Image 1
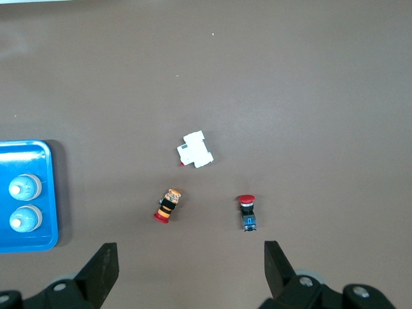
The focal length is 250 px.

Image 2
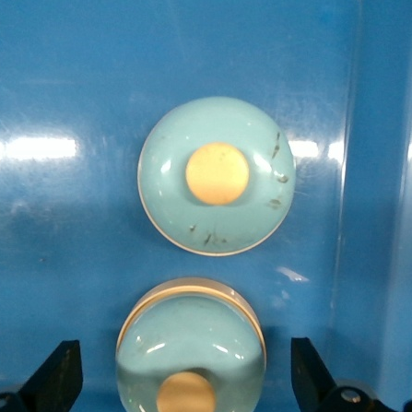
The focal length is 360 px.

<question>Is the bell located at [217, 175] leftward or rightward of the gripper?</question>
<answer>Right</answer>
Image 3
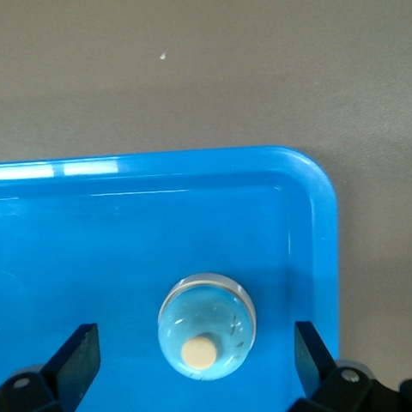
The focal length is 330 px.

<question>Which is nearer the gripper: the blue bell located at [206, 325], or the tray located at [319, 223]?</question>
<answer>The blue bell</answer>
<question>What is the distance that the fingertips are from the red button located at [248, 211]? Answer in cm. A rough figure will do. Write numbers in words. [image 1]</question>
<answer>Forty-three centimetres</answer>
